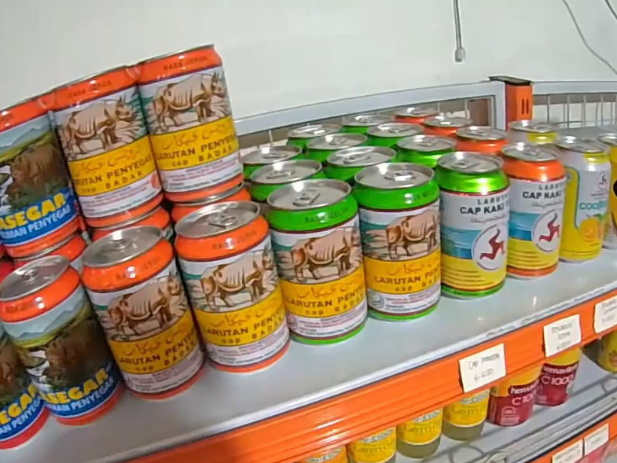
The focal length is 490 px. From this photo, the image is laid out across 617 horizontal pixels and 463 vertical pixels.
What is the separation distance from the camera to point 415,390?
0.326m

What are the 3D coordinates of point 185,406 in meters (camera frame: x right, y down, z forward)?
(-0.089, 0.123, 0.321)

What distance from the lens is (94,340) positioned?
11.99 inches

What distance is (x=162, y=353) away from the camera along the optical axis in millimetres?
308

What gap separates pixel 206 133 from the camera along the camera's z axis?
33.6cm

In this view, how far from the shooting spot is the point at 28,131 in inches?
11.57

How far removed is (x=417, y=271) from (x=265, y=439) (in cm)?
16.3

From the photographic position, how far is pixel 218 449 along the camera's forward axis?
0.291 m

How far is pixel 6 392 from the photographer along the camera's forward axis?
276mm

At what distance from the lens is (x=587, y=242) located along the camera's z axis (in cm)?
41.0

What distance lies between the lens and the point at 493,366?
33.9 centimetres

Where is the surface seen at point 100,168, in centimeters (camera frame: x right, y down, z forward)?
(-14.6, -4.9, 31.9)

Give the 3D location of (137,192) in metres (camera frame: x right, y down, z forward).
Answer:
(-0.124, -0.032, 0.337)
